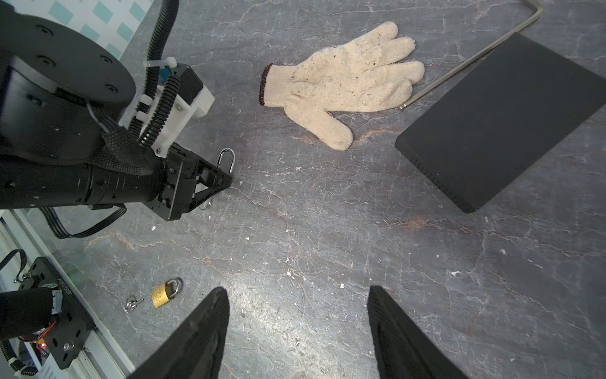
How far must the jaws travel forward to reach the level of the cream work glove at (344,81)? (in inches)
10.1 in.
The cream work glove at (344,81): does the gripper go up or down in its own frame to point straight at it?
Up.
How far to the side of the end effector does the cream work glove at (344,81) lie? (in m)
Right by 0.068 m.
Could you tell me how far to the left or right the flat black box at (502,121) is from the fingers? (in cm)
Right by 20.3 cm.
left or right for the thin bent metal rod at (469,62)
Right.
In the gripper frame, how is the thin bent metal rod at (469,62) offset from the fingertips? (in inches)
Right by 8.1 in, up by 3.7 in, forward by 8.6 in.
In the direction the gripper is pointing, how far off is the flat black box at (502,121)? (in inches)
5.7 in.
